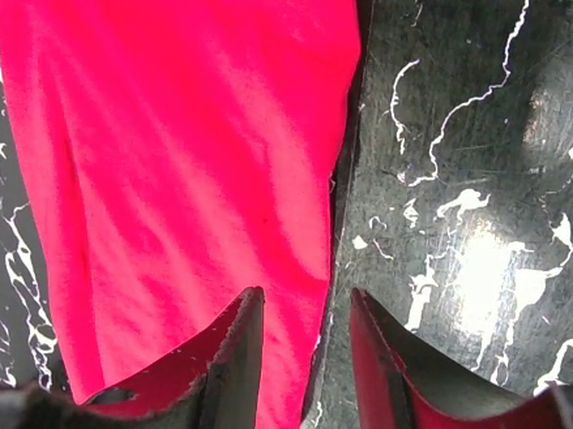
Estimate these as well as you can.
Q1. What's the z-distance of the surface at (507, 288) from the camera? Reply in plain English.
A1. Measured from the camera, the surface at (507, 288) is 22.9 cm away.

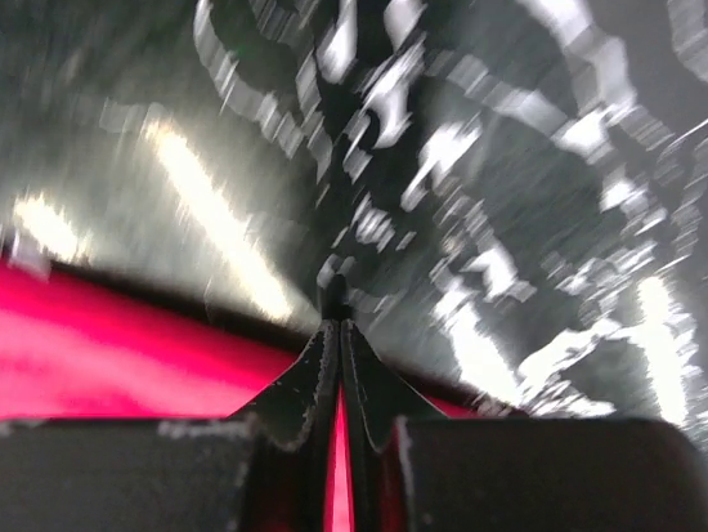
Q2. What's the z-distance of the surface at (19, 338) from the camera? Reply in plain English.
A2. Measured from the camera, the surface at (19, 338) is 14.1 cm away.

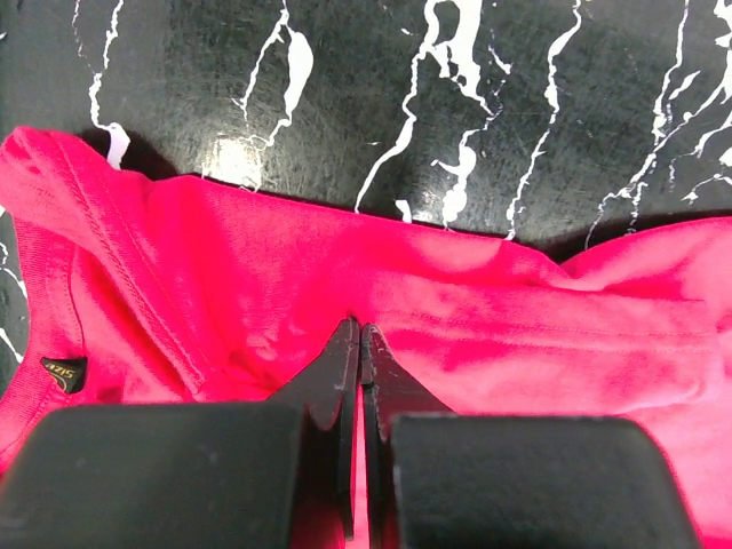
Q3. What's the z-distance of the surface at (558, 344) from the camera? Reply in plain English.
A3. Measured from the camera, the surface at (558, 344) is 17.1 cm away.

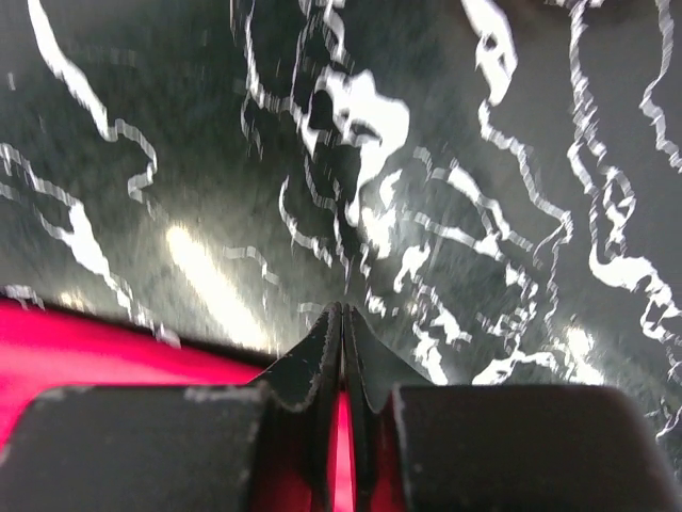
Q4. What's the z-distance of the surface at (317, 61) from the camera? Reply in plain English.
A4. Measured from the camera, the surface at (317, 61) is 15.3 cm away.

